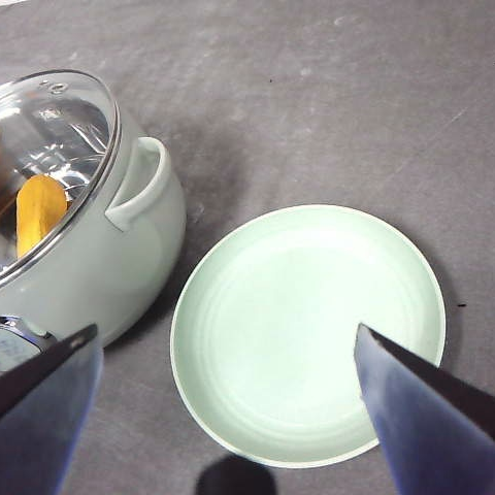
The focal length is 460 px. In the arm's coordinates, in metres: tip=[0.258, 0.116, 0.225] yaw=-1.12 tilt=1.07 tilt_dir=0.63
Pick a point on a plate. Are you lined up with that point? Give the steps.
Plate: pixel (274, 303)
Going straight down, the gripper lands at: (333, 490)
Error right in the picture ≈ -0.026 m
Error up in the picture ≈ 0.134 m
Picture right, in the arm's axes = (cos(yaw), sin(yaw)) = (cos(-1.12), sin(-1.12)) = (0.436, -0.900)
Picture up, in the arm's axes = (-sin(yaw), cos(yaw)) = (0.900, 0.436)
Move = error right × picture right + error up × picture up = -0.026 × (0.436, -0.900) + 0.134 × (0.900, 0.436) = (0.109, 0.082) m
Target = tip + move = (0.258, 0.116) + (0.109, 0.082) = (0.367, 0.198) m
Length of the move = √(0.109² + 0.082²) = 0.136 m
Lined up (within 0.02 m)? 0.136 ≥ 0.02, so no
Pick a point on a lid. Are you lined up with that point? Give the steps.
Lid: pixel (45, 123)
Going straight down, the gripper lands at: (333, 490)
Error right in the picture ≈ -0.206 m
Error up in the picture ≈ 0.293 m
Picture right, in the arm's axes = (cos(yaw), sin(yaw)) = (cos(-1.12), sin(-1.12)) = (0.436, -0.900)
Picture up, in the arm's axes = (-sin(yaw), cos(yaw)) = (0.900, 0.436)
Move = error right × picture right + error up × picture up = -0.206 × (0.436, -0.900) + 0.293 × (0.900, 0.436) = (0.174, 0.313) m
Target = tip + move = (0.258, 0.116) + (0.174, 0.313) = (0.432, 0.429) m
Length of the move = √(0.174² + 0.313²) = 0.358 m
Lined up (within 0.02 m)? 0.358 ≥ 0.02, so no
